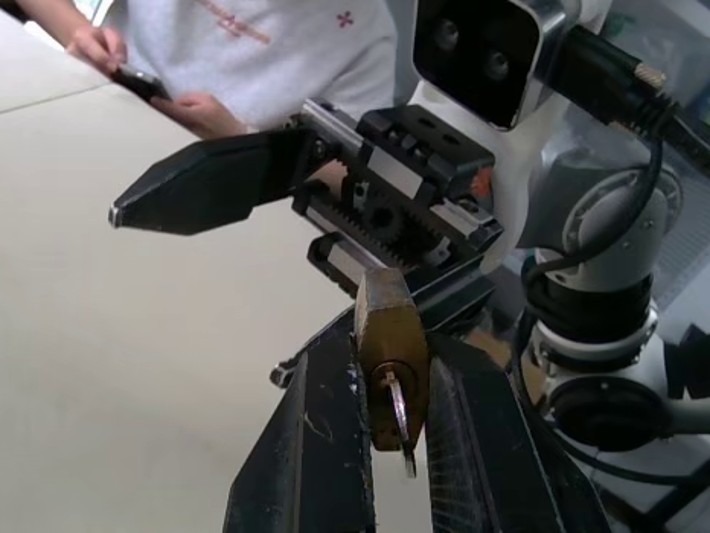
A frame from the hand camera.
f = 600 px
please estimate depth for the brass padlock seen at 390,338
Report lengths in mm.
94 millimetres.
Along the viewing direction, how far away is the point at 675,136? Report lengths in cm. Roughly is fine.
16 centimetres.
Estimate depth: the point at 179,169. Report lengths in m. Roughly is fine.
0.16 metres.
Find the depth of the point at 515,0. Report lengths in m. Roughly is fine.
0.15 metres.
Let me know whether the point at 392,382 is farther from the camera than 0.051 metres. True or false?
True.
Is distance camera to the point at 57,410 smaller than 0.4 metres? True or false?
True.
